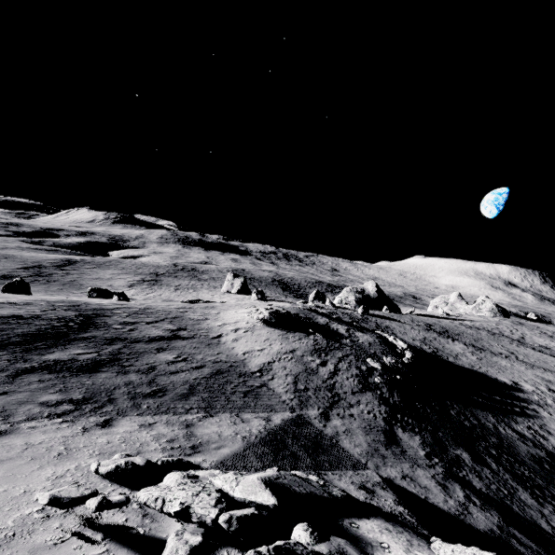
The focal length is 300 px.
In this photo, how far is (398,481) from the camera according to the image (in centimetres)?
914

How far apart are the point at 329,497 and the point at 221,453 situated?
12.2ft

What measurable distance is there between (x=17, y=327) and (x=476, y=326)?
67.9 metres

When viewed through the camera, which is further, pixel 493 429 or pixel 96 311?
pixel 96 311

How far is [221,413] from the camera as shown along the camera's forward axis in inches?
413

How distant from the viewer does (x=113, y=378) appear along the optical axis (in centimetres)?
1079

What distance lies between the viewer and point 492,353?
37060mm

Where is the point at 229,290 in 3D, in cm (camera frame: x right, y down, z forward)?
(-1015, 288, 6330)

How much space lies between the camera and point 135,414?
887 centimetres

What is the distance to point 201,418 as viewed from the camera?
31.4 ft

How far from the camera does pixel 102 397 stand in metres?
9.26

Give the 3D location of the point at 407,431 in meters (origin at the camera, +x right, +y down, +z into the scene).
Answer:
(5.81, 6.93, 13.49)

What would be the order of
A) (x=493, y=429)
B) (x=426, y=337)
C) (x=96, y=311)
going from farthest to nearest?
(x=426, y=337) → (x=96, y=311) → (x=493, y=429)

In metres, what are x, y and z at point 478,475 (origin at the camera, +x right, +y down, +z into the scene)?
(7.55, 7.47, 11.36)

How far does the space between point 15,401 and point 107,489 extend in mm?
5241

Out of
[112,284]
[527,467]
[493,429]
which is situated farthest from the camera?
[112,284]

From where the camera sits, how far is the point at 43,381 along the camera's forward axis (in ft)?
30.2

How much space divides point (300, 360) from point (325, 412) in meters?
5.12

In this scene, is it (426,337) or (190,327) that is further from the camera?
(426,337)

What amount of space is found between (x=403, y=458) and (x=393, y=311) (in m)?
56.1

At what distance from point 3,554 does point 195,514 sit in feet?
6.78

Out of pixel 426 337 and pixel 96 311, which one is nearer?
pixel 96 311

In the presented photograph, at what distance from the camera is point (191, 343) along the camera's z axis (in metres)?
17.1
